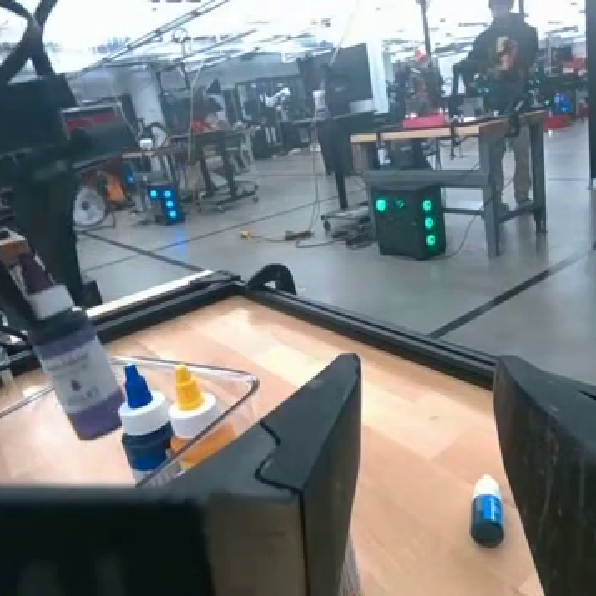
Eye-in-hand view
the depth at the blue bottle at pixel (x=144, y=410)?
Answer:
31.2 cm
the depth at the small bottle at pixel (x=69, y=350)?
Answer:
31.5 cm
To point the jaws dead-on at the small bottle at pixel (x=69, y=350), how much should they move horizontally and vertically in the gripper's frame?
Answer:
left 19.1 cm, then down 8.5 cm
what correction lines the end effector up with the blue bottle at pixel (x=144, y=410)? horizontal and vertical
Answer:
left 14.5 cm, then down 11.6 cm
